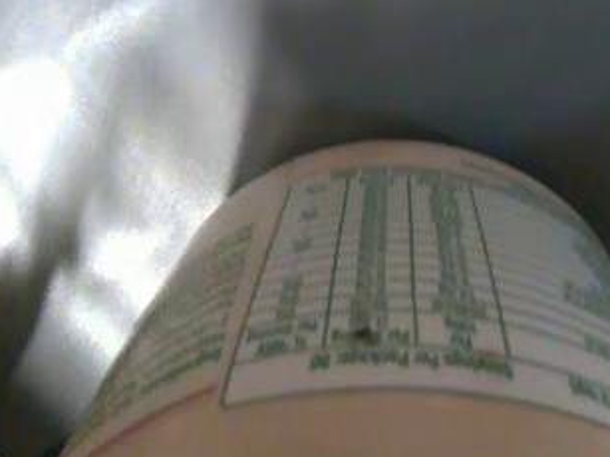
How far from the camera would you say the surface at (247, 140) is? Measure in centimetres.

9.4

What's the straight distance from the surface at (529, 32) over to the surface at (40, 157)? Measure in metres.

0.072

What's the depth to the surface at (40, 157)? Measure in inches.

3.9

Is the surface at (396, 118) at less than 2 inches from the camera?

no

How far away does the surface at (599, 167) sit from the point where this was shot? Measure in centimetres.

8.9

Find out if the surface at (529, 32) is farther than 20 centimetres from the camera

no

